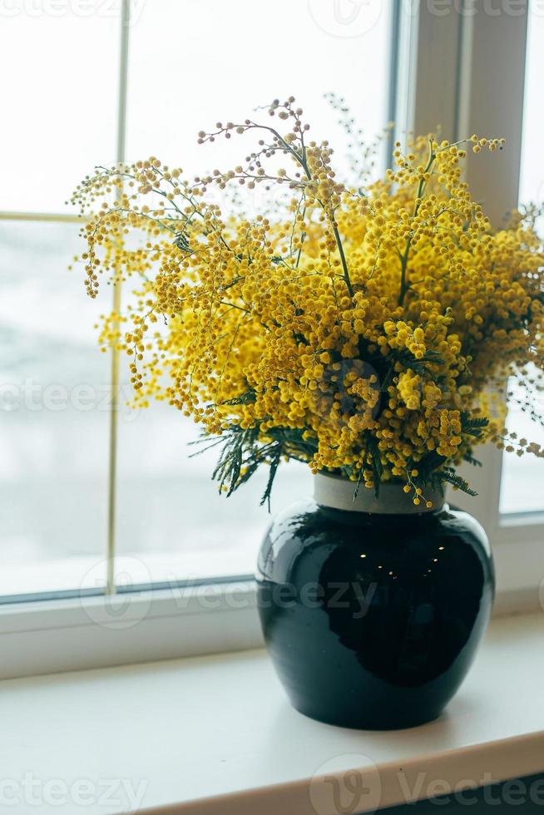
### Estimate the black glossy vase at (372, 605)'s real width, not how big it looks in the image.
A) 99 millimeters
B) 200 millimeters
B

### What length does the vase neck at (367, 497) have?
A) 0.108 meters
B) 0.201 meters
A

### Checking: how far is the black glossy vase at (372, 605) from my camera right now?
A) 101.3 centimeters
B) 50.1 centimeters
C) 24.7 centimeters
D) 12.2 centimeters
A

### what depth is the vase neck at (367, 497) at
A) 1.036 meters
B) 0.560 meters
A

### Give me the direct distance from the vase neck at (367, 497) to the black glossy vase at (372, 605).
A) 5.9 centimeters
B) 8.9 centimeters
B

